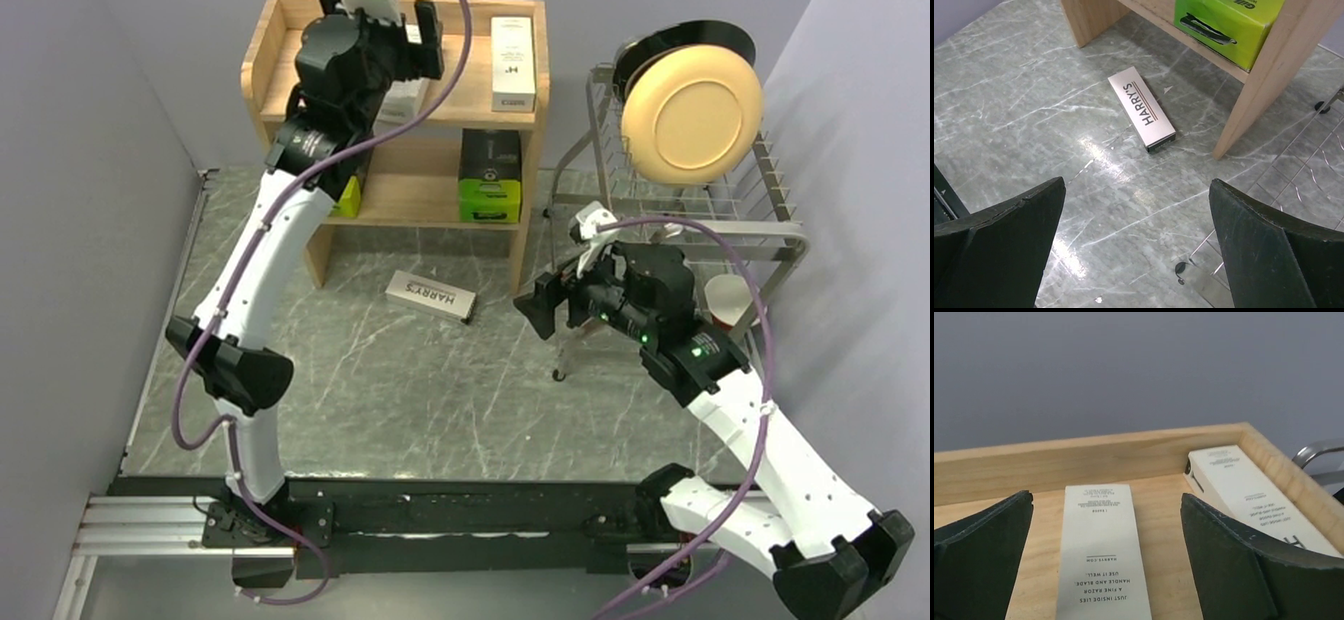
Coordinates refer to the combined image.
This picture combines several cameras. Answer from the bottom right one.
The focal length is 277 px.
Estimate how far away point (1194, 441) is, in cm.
28.2
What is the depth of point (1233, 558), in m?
0.081
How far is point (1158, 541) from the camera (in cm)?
23.8
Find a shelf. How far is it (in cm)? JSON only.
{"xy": [1068, 464], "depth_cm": 26.3}
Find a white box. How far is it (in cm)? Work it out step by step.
Pixel: (1097, 577)
Opposite edges: (1060, 558), (1141, 558)
Apparent span = 1141 - 1060 = 81 px
Real span: about 5.5 cm
Depth = focal length * real span / apparent span = 277 * 5.5 / 81 = 18.8 cm
